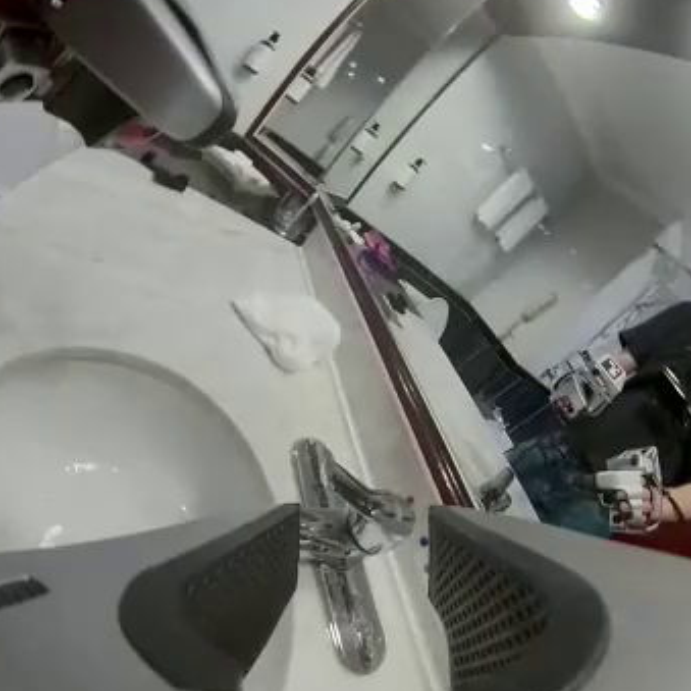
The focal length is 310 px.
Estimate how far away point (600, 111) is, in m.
1.114
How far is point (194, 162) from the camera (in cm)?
77.3
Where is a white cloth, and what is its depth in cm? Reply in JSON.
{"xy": [294, 329], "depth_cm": 47.6}
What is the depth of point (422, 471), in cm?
35.9
